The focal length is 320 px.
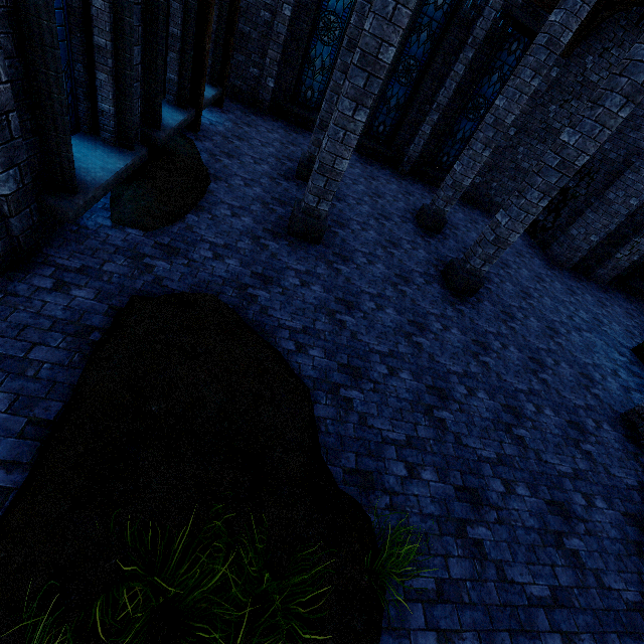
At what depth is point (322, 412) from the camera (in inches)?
158

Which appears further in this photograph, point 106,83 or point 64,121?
point 106,83

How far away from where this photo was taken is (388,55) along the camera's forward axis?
15.4 ft

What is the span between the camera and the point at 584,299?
11.2 meters

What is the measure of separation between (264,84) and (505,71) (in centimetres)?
859

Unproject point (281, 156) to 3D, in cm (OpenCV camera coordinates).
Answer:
(-121, -490, 953)

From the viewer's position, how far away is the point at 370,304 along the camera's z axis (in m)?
6.02

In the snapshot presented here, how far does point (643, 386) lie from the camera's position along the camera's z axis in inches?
321

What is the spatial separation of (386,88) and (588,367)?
11.2 m

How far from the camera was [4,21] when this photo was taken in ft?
9.23

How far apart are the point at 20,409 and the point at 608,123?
8.83 meters

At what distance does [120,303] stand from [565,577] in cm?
618

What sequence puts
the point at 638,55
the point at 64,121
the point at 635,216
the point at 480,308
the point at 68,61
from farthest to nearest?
the point at 635,216
the point at 480,308
the point at 638,55
the point at 68,61
the point at 64,121

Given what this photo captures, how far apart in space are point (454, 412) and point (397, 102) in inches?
474

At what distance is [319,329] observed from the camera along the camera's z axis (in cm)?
502

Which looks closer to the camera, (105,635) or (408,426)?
(105,635)

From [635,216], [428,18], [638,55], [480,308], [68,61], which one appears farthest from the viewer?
[635,216]

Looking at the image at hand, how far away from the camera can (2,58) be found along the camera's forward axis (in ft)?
9.24

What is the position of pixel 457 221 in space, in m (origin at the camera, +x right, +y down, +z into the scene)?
(4.96, -3.67, 11.79)

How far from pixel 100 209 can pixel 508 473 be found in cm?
717

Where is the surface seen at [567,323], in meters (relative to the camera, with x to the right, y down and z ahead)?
(6.90, 0.04, 9.07)

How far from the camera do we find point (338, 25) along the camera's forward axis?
34.8 ft

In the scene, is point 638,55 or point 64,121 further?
point 638,55
